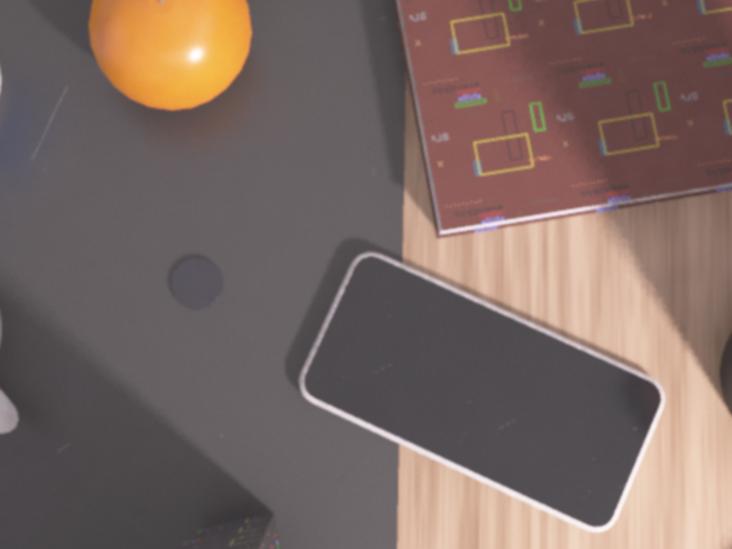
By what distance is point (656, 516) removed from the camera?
21.82 inches

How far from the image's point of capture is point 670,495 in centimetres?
55.6

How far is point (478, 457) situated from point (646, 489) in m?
0.082

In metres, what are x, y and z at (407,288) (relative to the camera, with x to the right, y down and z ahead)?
(0.020, 0.007, 0.555)

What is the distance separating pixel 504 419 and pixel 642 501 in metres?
0.076

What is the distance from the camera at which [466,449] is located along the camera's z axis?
0.546m

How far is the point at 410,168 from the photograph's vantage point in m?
0.571

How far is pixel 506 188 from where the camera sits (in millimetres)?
549

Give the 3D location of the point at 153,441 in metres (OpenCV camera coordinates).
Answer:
(-0.101, 0.079, 0.548)

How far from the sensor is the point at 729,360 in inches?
21.78

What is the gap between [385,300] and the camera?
55.4 cm

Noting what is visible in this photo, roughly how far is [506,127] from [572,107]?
1.30 inches

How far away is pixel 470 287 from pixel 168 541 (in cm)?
18.7

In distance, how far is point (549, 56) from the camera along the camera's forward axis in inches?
21.97

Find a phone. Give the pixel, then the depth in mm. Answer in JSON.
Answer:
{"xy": [482, 391], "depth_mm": 550}
